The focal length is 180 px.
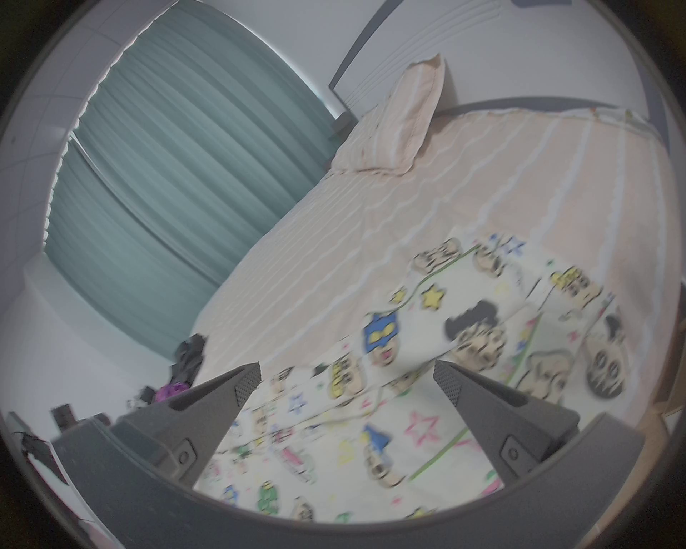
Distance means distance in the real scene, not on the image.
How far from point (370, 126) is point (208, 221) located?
1.416m

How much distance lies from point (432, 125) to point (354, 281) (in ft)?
2.070

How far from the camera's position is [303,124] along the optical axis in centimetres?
121.6

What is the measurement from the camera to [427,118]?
39.6 cm

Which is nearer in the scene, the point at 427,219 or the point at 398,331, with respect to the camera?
the point at 398,331

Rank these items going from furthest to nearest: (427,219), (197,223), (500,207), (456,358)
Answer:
(197,223) > (427,219) > (500,207) > (456,358)

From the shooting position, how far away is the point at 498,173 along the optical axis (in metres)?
0.213

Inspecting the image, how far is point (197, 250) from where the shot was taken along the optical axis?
136.9cm

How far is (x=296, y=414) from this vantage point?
0.175m

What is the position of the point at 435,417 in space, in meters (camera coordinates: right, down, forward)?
(0.064, 0.099, 0.100)

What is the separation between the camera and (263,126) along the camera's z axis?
1.116 m

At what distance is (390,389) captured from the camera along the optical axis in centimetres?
14.6

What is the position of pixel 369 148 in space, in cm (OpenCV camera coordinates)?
(8.5, -40.1, 51.2)

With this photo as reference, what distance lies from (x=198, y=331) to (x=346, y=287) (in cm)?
123.1

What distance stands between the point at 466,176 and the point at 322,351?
0.366 m

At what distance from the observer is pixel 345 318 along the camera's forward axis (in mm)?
252

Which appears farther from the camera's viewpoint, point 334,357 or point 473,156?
point 473,156

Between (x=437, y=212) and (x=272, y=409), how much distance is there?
36.0 centimetres

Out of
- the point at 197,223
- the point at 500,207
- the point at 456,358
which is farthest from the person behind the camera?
the point at 197,223

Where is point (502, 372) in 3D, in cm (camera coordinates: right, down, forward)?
(11.1, 6.8, 9.3)

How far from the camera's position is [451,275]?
0.154 metres

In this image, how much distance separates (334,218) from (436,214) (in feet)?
1.050

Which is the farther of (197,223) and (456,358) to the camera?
(197,223)
